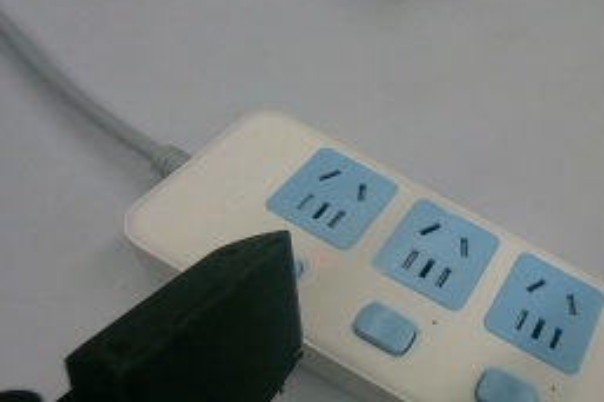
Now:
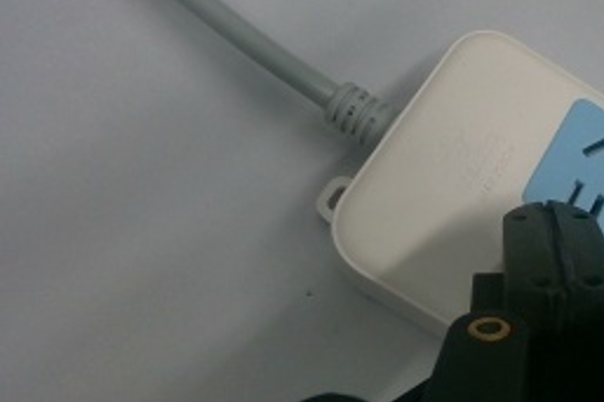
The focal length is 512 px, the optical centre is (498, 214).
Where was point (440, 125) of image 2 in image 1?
[218, 163]
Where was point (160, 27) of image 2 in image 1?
[61, 126]
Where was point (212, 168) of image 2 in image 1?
[72, 208]
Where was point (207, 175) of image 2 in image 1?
[68, 213]
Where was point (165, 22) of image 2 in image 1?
[65, 123]
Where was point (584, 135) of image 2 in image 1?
[322, 168]
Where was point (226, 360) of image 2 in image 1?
[44, 333]
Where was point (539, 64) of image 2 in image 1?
[300, 129]
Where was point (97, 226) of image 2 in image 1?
out of view
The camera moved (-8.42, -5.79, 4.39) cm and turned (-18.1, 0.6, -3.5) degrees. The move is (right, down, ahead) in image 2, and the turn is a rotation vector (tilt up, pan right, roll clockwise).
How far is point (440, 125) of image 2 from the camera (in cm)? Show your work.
In image 1: (218, 163)
Lens distortion: small
Without the rotation = (218, 163) rotated by (18.1, -0.6, 3.5) degrees = (194, -32)
Parallax in x = 194 − 440 = -246 px
Pixels from centre = 194 − 498 = -304 px
Depth = (focal length × move right − pixels from centre × move ahead) / parallax = (512 × (-8.42) − (-304) × 4.39) / (-246) = (-4311.04 − (-1334.56)) / (-246) = -2976.48 / (-246) = 12.1 cm
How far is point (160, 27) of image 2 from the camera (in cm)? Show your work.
In image 1: (61, 126)
Lens distortion: small
Without the rotation = (61, 126) rotated by (18.1, -0.6, 3.5) degrees = (8, -91)
Parallax in x = 8 − 160 = -152 px
Pixels from centre = 8 − 498 = -490 px
Depth = (focal length × move right − pixels from centre × move ahead) / parallax = (512 × (-8.42) − (-490) × 4.39) / (-152) = (-4311.04 − (-2151.1)) / (-152) = -2159.94 / (-152) = 14.2 cm
